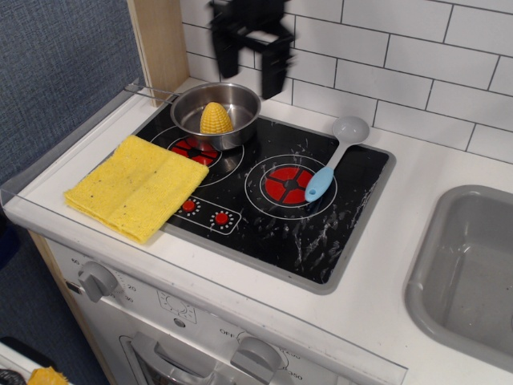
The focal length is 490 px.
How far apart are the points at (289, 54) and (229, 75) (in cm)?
8.9
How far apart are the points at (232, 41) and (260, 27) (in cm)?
4.8
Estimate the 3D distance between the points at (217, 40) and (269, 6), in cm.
6.1
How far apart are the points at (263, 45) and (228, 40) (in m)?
0.046
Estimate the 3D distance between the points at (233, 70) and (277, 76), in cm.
6.0
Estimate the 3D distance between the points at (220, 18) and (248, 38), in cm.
3.9
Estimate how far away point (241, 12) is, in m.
0.415
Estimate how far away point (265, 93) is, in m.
0.441
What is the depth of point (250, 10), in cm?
40.7
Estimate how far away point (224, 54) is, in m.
0.465
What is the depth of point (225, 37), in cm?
45.6
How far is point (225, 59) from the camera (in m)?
0.469
